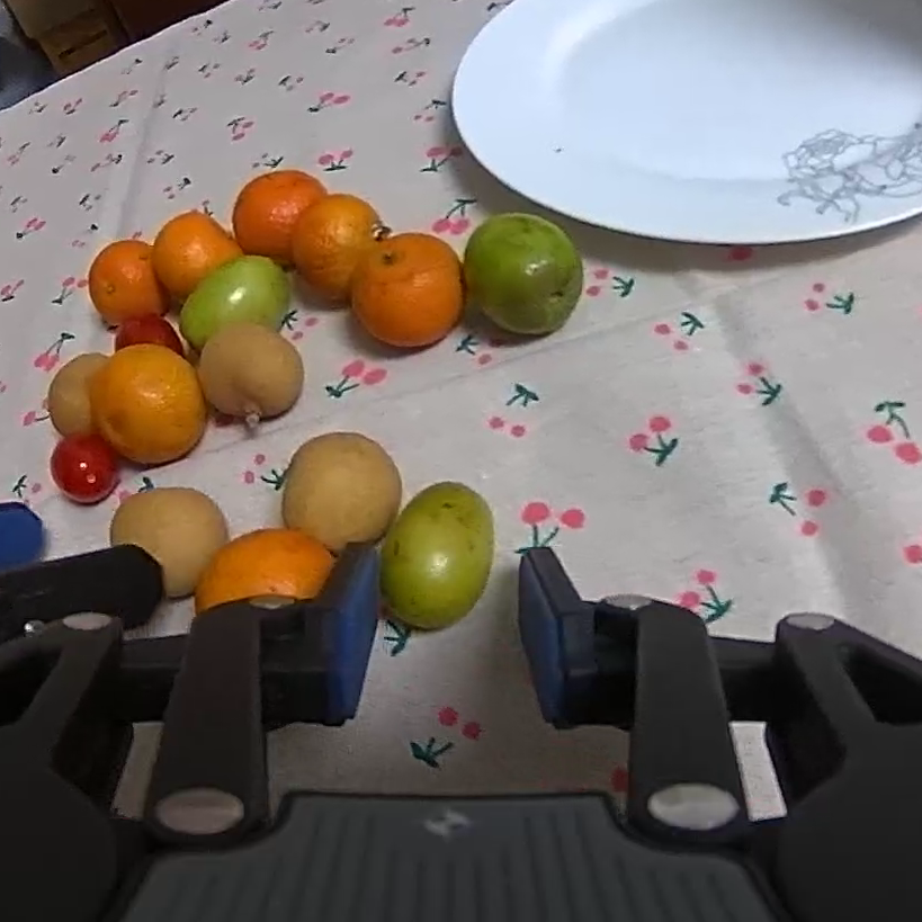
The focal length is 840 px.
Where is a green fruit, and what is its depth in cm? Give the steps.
Pixel: (440, 554)
Edges: (412, 630), (461, 483)
Apparent size = √((461 − 412)² + (630 − 483)²) = 155 px
Physical size ≈ 3.2 cm
Distance from the camera = focal length × physical size ÷ apparent size = 840 × 3.2 ÷ 155 = 17.3 cm
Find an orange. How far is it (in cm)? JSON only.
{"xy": [262, 569], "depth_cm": 16.3}
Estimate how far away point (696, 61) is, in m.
0.278
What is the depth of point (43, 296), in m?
0.311
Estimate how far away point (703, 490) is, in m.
0.176
